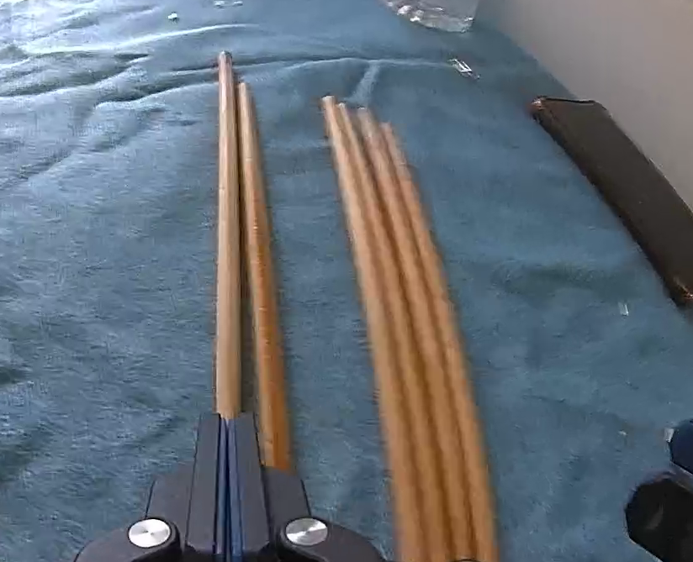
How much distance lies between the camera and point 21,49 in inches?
8.49

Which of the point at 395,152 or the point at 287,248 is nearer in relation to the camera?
the point at 287,248

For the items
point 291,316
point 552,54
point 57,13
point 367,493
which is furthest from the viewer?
point 552,54

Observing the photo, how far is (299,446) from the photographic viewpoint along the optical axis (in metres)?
0.138

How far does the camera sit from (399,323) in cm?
17.0

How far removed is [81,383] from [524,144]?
0.262 metres

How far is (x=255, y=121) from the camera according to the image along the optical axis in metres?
0.221

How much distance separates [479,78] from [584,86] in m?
0.227

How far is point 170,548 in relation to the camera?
7.1 centimetres

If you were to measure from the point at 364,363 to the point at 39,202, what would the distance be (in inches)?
4.99

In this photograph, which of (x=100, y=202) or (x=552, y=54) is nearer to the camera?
(x=100, y=202)

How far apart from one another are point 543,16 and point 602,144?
0.269m

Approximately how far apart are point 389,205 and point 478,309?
53mm

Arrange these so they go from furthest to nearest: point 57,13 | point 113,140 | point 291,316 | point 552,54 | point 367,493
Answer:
point 552,54 → point 57,13 → point 113,140 → point 291,316 → point 367,493

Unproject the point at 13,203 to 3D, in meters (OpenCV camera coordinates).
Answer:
(-0.117, -0.029, 0.155)

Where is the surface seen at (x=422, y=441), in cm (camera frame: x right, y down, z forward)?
(2.4, 4.6, 14.6)

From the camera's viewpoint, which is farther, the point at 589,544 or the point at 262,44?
the point at 262,44

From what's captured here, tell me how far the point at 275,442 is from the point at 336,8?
314mm

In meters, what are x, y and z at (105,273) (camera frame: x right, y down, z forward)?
(-0.076, -0.003, 0.151)

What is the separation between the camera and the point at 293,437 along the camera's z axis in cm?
13.9

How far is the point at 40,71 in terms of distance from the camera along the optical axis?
206 millimetres

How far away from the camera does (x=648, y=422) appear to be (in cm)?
18.6

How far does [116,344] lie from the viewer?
13.8 centimetres
